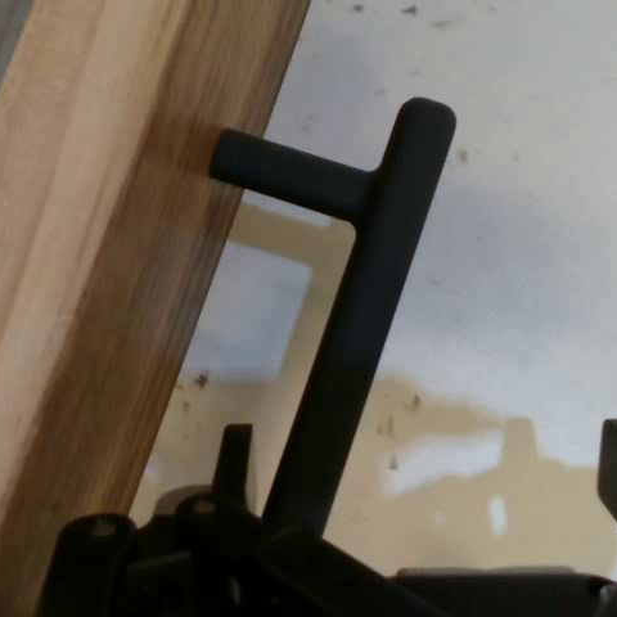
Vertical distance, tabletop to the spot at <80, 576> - 15 cm
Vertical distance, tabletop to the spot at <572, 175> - 0 cm
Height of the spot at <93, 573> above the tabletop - 15 cm
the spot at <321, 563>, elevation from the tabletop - 15 cm
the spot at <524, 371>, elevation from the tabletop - 0 cm
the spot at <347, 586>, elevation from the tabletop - 15 cm
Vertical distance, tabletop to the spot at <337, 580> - 15 cm
